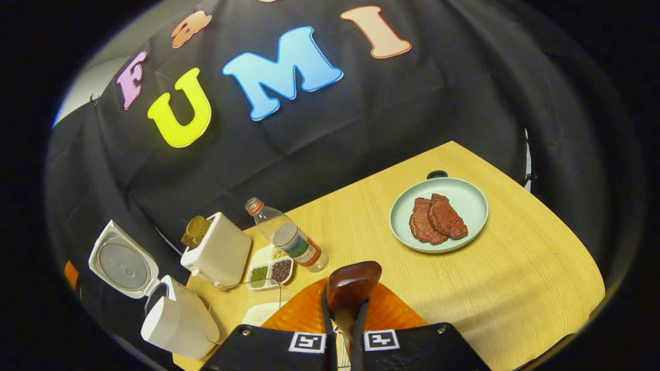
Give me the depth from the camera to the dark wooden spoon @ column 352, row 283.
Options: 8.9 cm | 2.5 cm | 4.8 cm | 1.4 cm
8.9 cm
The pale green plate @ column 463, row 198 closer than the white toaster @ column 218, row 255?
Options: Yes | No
Yes
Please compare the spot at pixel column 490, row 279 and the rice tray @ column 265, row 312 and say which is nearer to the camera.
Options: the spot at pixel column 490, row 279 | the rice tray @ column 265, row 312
the spot at pixel column 490, row 279
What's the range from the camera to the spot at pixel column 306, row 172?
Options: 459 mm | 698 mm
698 mm
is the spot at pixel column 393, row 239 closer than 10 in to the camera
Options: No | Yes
No
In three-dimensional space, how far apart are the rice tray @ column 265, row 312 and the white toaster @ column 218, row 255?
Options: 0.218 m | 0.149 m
0.218 m
